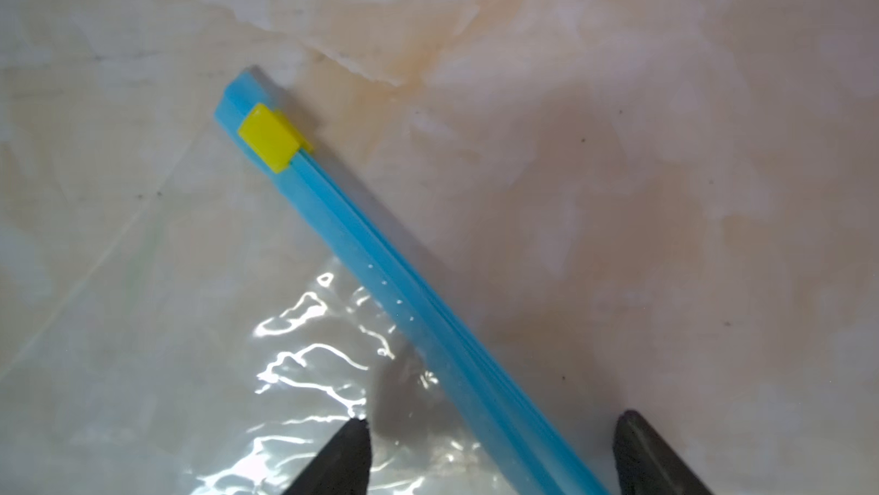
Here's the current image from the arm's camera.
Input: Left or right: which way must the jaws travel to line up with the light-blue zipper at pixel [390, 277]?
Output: Should be left.
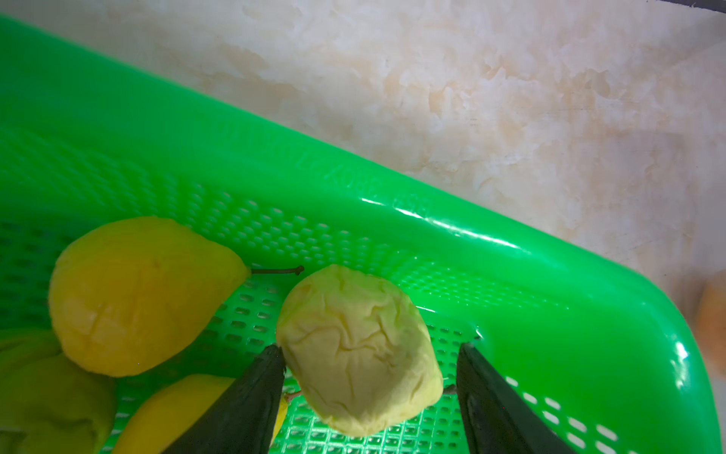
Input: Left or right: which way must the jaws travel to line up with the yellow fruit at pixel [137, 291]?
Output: Should be left.
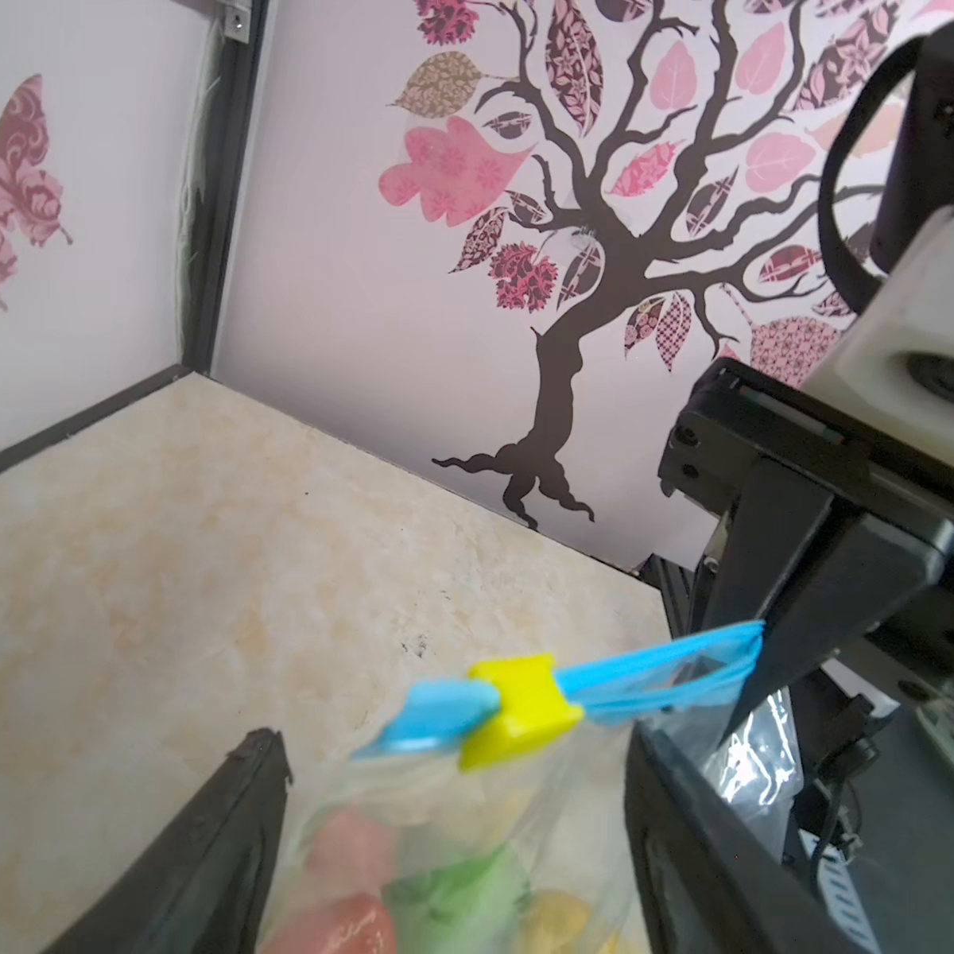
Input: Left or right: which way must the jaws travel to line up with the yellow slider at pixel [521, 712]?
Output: Should be right.
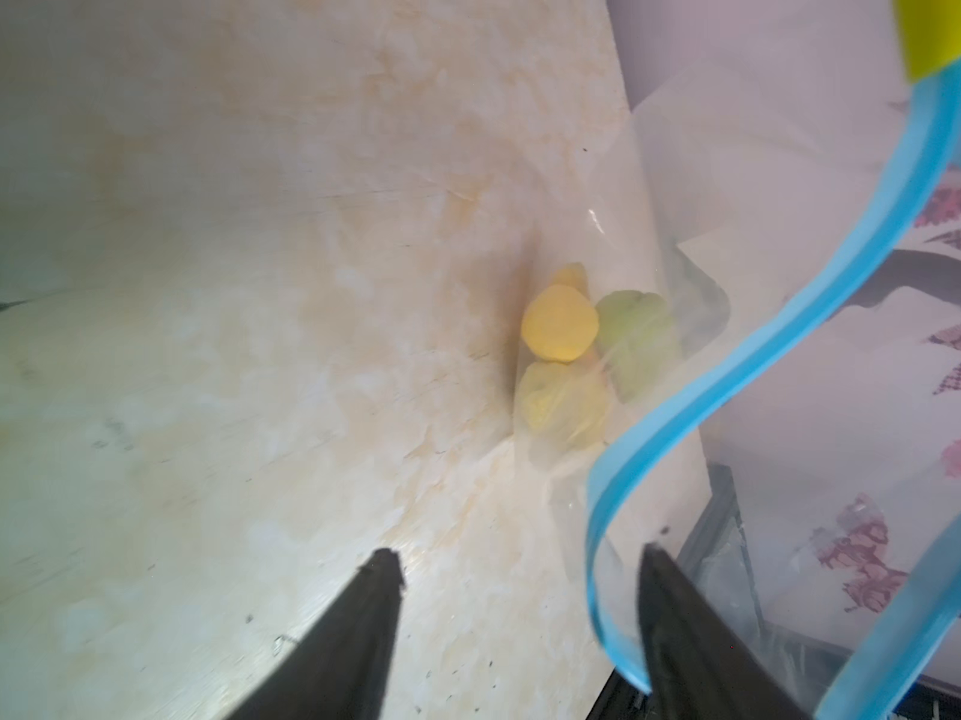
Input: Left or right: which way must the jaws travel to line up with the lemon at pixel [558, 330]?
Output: Should be right.
